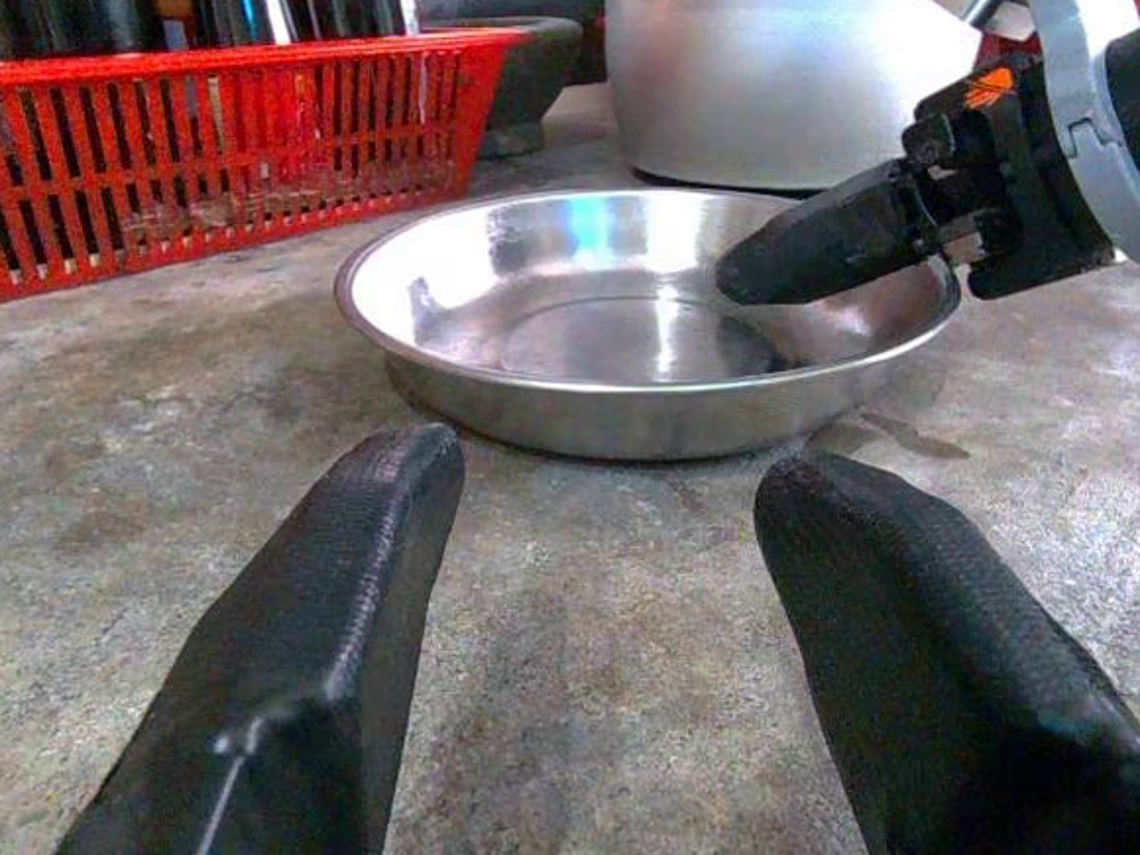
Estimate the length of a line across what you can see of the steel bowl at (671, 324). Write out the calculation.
Physical span ≈ 14.3 cm
Edges: (354, 324), (942, 324)
Span in the image = 942 - 354 = 588 px
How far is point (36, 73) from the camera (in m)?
0.274
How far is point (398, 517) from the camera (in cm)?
7.6
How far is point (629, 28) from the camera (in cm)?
43.5
